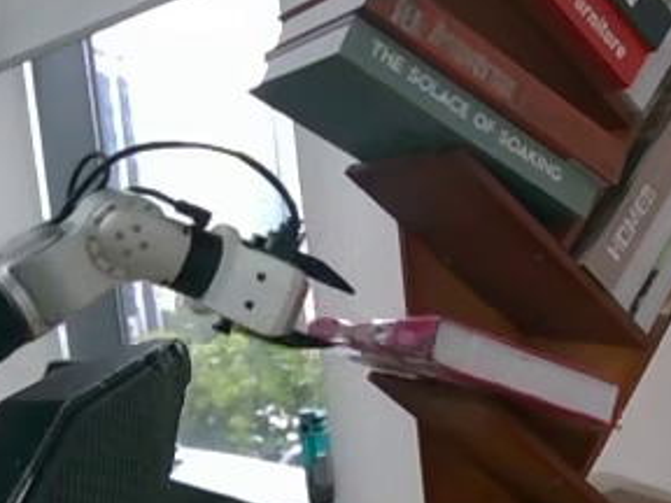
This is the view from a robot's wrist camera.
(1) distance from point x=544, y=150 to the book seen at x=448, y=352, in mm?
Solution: approx 143 mm
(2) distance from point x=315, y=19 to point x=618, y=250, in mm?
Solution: approx 264 mm
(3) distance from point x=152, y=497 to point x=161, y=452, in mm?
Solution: approx 5 mm
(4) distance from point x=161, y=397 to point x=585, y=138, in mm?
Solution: approx 515 mm
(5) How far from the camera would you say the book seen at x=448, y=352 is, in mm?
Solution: It's about 527 mm away.
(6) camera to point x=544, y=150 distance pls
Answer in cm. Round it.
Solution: That's 57 cm.
